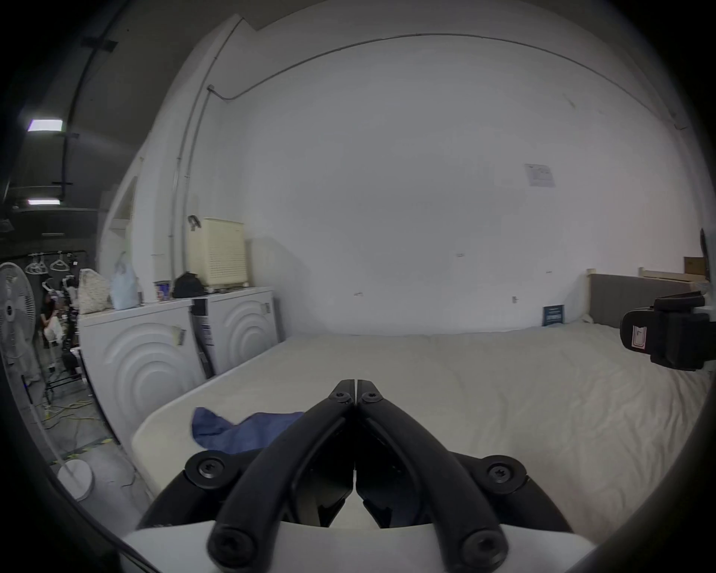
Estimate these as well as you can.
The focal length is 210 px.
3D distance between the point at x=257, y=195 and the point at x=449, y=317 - 170 centimeters
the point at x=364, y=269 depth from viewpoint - 133 centimeters
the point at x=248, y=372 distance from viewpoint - 78 centimeters
